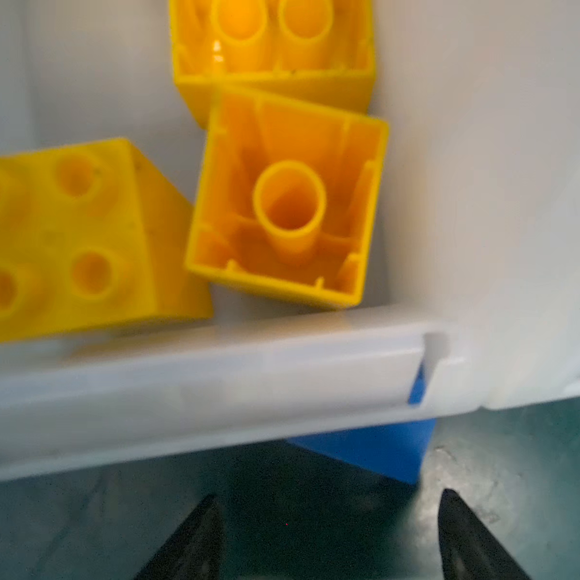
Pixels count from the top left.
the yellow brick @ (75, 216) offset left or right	Left 1.8 inches
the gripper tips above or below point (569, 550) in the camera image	Above
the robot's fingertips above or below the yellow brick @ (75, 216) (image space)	Below
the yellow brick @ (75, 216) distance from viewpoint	2.4 inches
